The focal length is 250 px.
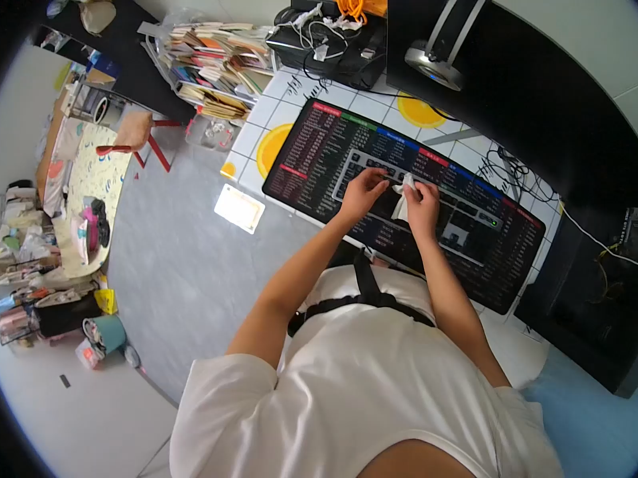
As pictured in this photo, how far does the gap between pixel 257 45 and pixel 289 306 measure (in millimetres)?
773

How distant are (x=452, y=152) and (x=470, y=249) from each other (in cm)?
25.0

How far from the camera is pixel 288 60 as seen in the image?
1.826 feet

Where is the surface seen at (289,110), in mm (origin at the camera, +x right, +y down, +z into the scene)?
(-89, -351, 610)

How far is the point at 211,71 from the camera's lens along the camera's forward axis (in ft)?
3.14

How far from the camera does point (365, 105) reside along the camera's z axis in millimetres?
566

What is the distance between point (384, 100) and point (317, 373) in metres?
0.62

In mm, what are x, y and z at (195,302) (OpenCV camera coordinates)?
(-999, 499, 1749)

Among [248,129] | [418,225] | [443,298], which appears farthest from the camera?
[248,129]

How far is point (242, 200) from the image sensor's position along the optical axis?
13.250 ft

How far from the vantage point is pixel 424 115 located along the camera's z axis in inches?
20.98

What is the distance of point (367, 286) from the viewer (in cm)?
38.8

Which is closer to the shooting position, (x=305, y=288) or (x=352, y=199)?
(x=305, y=288)

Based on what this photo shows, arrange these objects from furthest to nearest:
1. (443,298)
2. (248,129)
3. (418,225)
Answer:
(248,129) → (418,225) → (443,298)

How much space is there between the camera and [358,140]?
57.0cm

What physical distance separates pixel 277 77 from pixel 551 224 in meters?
0.91

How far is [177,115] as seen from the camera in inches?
56.17

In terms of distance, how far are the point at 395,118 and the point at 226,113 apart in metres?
0.90

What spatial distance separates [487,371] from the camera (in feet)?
0.79

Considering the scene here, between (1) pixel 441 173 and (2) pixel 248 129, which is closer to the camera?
(1) pixel 441 173

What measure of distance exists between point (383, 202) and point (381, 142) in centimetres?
15.3

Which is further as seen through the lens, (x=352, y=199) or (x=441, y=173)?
(x=441, y=173)

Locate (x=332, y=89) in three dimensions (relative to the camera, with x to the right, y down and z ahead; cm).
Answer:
(2.6, -41.1, 58.6)
